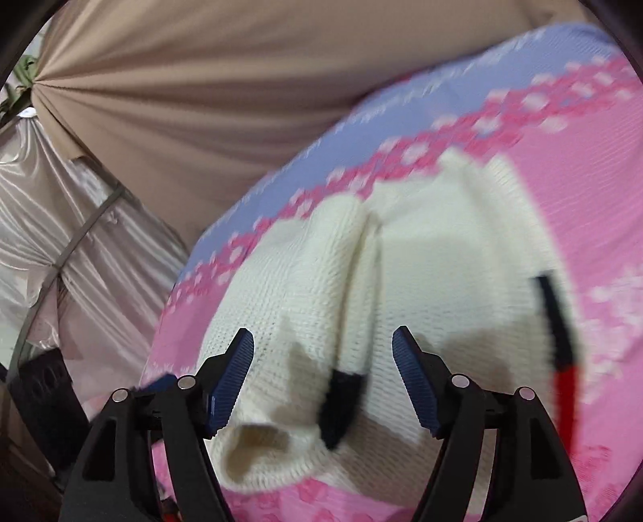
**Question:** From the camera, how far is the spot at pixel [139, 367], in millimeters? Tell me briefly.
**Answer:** Estimated at 685 millimeters.

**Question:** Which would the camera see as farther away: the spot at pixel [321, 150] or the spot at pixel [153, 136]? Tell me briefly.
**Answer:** Probably the spot at pixel [153, 136].

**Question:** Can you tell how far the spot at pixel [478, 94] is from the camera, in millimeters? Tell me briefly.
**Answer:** Its depth is about 244 millimeters.

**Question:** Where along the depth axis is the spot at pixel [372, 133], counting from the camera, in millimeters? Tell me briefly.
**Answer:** About 375 millimeters.

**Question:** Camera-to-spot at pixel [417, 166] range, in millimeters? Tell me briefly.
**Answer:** It's roughly 271 millimeters from the lens.

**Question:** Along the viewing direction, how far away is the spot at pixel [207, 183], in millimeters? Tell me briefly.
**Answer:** Roughly 707 millimeters from the viewpoint.

